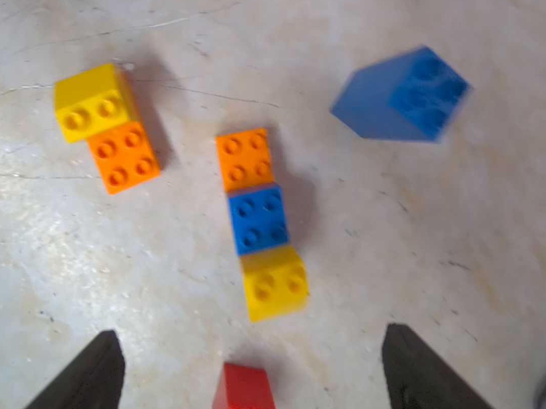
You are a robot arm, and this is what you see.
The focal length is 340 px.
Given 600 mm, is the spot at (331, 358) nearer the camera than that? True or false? true
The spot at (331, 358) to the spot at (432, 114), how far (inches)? Somewhere around 7.2 in.
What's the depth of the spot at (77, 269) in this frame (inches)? 8.6 in or so.
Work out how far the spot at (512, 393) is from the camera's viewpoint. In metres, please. Its depth is about 0.318 m.
